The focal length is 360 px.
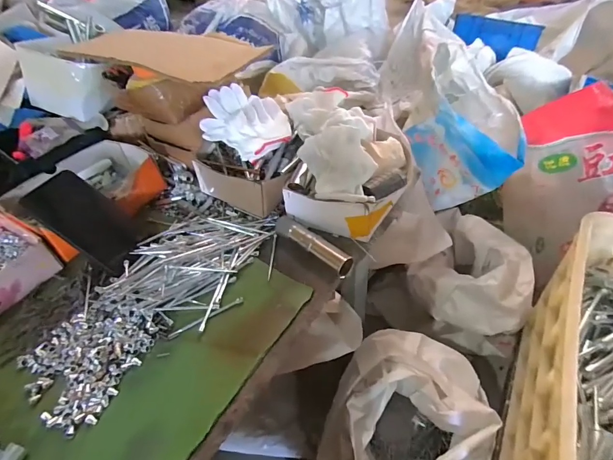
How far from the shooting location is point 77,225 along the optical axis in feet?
1.599

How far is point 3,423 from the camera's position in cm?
38.1

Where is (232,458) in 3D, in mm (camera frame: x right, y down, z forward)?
(-161, 494, 787)

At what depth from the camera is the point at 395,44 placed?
132.9cm

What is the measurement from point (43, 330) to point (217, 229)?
0.757 feet

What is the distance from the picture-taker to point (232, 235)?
50.3 centimetres

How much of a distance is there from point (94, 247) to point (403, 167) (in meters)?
0.440

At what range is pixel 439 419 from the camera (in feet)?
2.140

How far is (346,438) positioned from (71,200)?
1.830ft

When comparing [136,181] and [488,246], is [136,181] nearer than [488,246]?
Yes

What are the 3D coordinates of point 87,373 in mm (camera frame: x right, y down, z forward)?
(-228, 149, 378)

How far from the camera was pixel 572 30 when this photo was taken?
1345mm

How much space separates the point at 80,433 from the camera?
341mm

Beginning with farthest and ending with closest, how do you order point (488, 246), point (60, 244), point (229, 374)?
point (488, 246), point (60, 244), point (229, 374)

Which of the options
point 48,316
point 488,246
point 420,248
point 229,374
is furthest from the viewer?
point 488,246

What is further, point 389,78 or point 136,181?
point 389,78

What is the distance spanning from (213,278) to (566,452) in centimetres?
43.0

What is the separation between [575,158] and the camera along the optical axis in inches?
30.96

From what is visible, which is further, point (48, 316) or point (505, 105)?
point (505, 105)

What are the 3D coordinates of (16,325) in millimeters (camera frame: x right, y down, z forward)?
(-349, 115, 438)

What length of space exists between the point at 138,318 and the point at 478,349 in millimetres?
835

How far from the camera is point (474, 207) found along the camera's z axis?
0.985 meters

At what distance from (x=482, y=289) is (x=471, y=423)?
0.252 metres
